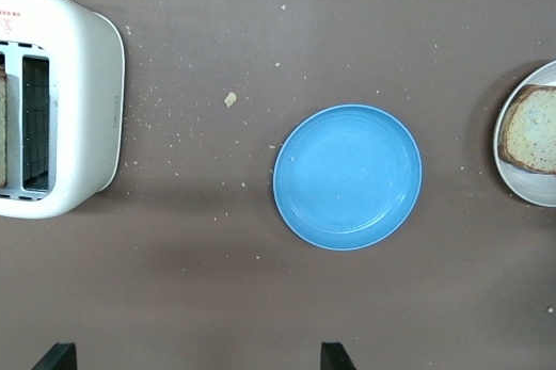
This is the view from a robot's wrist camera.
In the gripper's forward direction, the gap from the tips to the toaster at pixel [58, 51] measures 0.23 meters.
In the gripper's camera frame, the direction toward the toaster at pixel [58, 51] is up.
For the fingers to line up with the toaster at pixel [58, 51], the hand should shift 0.14 meters to the left.
